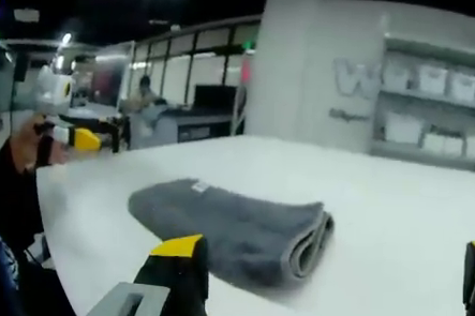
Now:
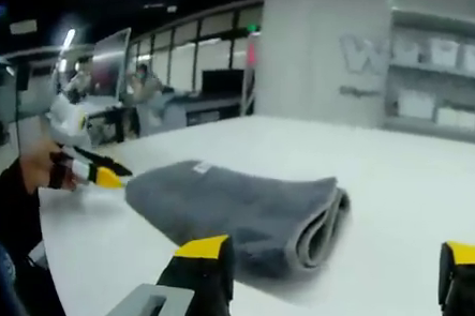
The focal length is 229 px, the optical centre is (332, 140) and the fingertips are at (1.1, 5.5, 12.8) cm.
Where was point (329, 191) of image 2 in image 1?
[317, 214]
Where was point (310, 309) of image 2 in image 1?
[300, 314]
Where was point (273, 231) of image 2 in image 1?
[268, 246]
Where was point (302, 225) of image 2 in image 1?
[294, 242]
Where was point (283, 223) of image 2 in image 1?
[277, 239]
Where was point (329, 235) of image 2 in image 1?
[316, 252]
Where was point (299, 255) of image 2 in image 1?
[292, 267]
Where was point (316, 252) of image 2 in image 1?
[305, 265]
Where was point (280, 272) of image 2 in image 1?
[273, 281]
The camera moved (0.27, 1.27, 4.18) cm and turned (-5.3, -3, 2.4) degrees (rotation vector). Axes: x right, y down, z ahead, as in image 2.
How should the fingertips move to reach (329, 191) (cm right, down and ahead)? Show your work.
Match in image 1: (317, 214)
Lens distortion: small
Without the rotation = (317, 214) rotated by (5.3, 3, -2.4) degrees = (332, 191)
Disparity in x = 332 − 329 = 3 px, too small to triangulate
Depth ≈ 29.3 cm
Right of the camera ≈ -0.3 cm
Down from the camera ≈ 6.7 cm
Offset = (right, down, depth) − fingertips = (-0.3, 6.7, 29.3) − (1.1, 5.5, 12.8) = (-1.4, 1.2, 16.5) cm
Between the fingers? no
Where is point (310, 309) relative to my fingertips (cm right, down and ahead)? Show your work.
Match in image 1: (300, 314)
Lens distortion: too large to triangulate
Depth ≈ 15.6 cm
Right of the camera ≈ -1.9 cm
Down from the camera ≈ 14.5 cm
Offset = (right, down, depth) − fingertips = (-1.9, 14.5, 15.6) − (1.1, 5.5, 12.8) = (-3.0, 9.0, 2.8) cm
Between the fingers? no
